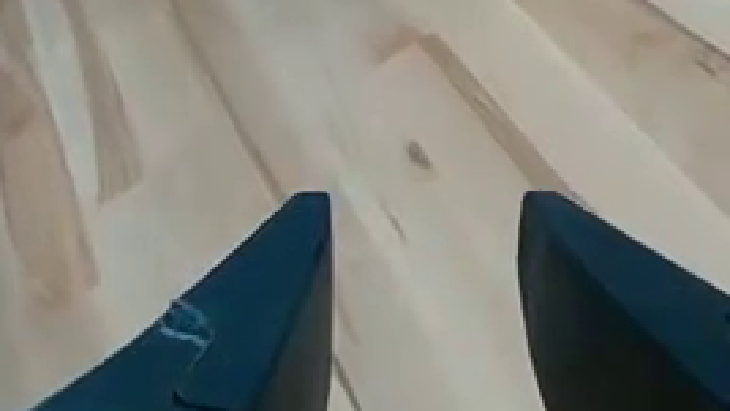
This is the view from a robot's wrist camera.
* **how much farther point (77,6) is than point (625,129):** 19.1 cm.
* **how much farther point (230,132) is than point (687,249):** 11.9 cm.
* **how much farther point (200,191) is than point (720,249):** 10.7 cm.
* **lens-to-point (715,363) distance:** 6.8 cm.
